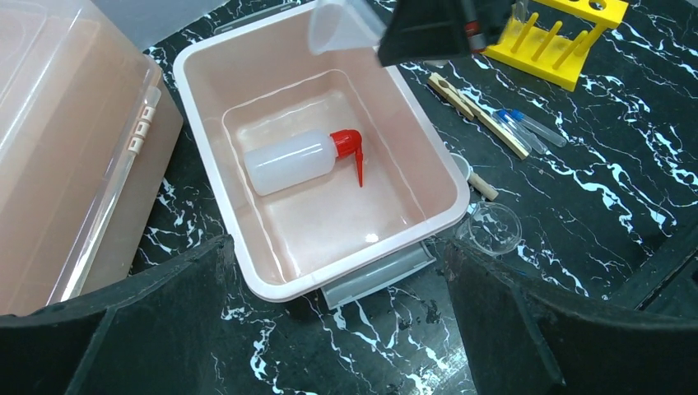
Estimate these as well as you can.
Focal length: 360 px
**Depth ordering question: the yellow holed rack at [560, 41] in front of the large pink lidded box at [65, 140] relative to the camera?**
no

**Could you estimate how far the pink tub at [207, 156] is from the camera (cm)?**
33.5 centimeters

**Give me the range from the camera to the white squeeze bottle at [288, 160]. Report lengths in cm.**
43.6 centimeters

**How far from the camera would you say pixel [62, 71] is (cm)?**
30.9 centimeters

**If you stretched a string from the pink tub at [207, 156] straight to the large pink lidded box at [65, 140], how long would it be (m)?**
0.124 meters

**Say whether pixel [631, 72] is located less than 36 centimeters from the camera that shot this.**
no

